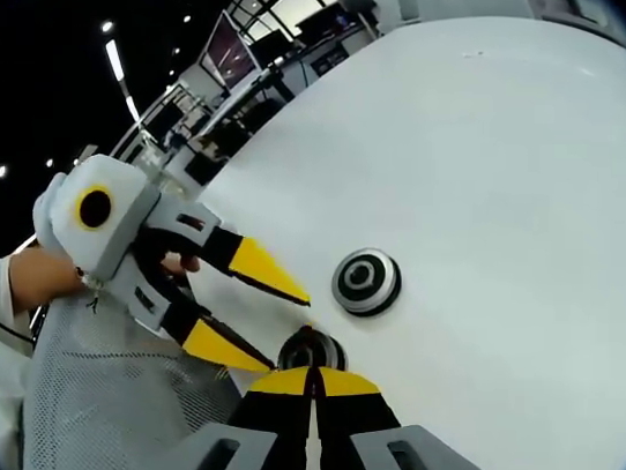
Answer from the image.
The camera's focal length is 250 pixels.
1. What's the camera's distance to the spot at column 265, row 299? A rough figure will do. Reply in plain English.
Close to 21 cm.
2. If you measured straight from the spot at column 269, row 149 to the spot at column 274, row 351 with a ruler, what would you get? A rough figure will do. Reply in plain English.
About 37 cm.
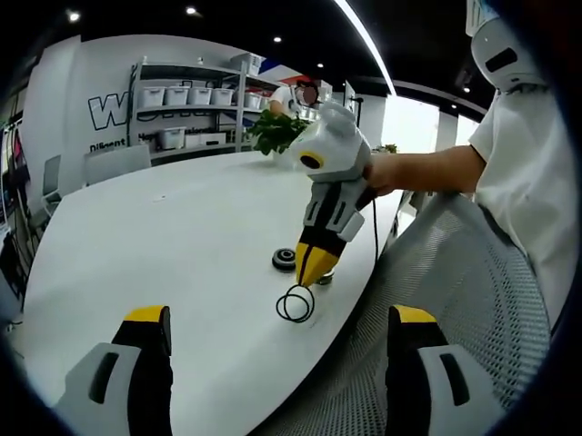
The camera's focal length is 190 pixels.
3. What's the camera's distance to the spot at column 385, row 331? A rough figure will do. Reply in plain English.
Close to 18 cm.
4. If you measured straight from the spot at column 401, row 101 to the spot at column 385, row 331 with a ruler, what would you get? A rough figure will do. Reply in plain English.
About 618 cm.
